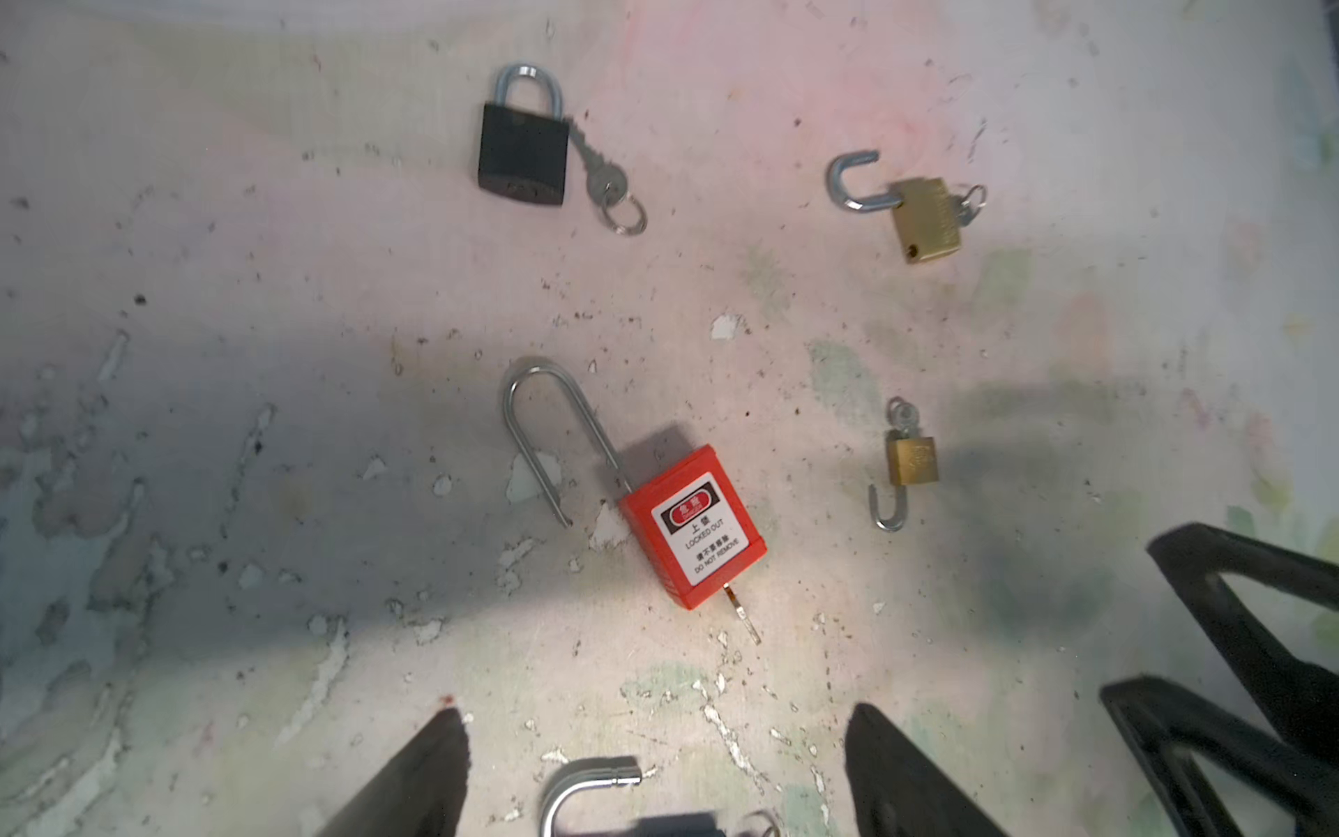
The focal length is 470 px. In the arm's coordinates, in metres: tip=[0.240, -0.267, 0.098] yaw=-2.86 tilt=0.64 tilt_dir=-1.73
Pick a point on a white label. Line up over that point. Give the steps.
White label: at (694, 518)
Going straight down, the gripper lands at: (576, 625)
Error right in the picture: about 0.039 m
Error up in the picture: about 0.038 m
Picture right, in the arm's axes = (cos(yaw), sin(yaw)) = (cos(-2.86), sin(-2.86)) = (-0.961, -0.278)
Picture up, in the arm's axes = (-sin(yaw), cos(yaw)) = (0.278, -0.961)
Move = error right * picture right + error up * picture up = 0.039 * (-0.961, -0.278) + 0.038 * (0.278, -0.961) = (-0.027, -0.047) m
New position = tip + move = (0.240, -0.267) + (-0.027, -0.047) = (0.213, -0.314) m
Length of the move = sqrt((-0.027)^2 + (-0.047)^2) = 0.054 m
Lined up to begin with (within 0.02 m)? 0.054 >= 0.02, so no
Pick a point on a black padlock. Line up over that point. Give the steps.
Black padlock: at (523, 144)
Going straight down, the gripper lands at: (576, 625)
Error right in the picture: about -0.025 m
Error up in the picture: about 0.171 m
Picture right, in the arm's axes = (cos(yaw), sin(yaw)) = (cos(-2.86), sin(-2.86)) = (-0.961, -0.278)
Picture up, in the arm's axes = (-sin(yaw), cos(yaw)) = (0.278, -0.961)
Move = error right * picture right + error up * picture up = -0.025 * (-0.961, -0.278) + 0.171 * (0.278, -0.961) = (0.072, -0.157) m
New position = tip + move = (0.240, -0.267) + (0.072, -0.157) = (0.312, -0.424) m
Length of the move = sqrt(0.072^2 + (-0.157)^2) = 0.173 m
Lined up to begin with (within 0.02 m)? 0.173 >= 0.02, so no
